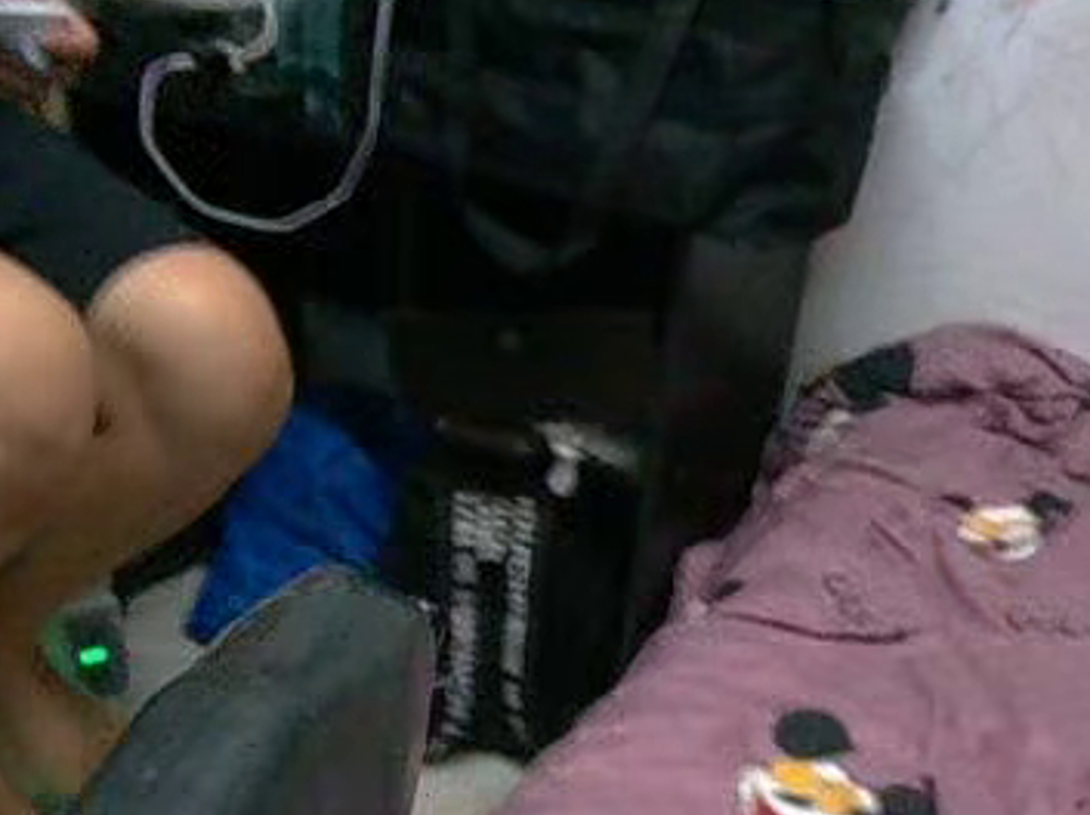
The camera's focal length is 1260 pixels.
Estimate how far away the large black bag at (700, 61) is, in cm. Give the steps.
Actual size ≈ 40.8 cm
Edge pixels: (396, 61), (887, 61)
Apparent size = 887 - 396 = 491 px
Depth = focal length · actual size / apparent size = 1260 · 40.8 / 491 = 104.7 cm
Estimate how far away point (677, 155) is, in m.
0.99
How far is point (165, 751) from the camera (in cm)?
6.9
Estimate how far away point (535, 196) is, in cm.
103.6
